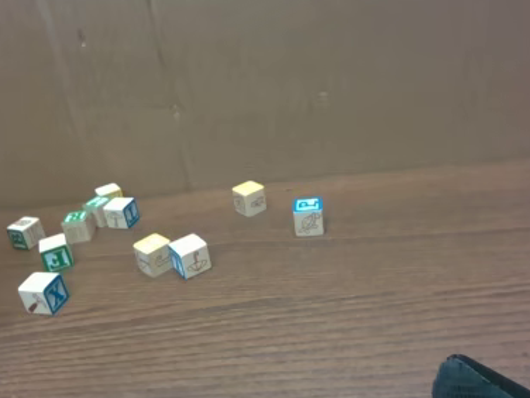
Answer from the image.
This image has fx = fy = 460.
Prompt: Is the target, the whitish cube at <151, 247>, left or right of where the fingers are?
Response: left

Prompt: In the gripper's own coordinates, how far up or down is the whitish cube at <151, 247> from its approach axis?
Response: down by 15.9cm

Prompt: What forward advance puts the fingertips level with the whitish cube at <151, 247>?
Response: 33.5cm

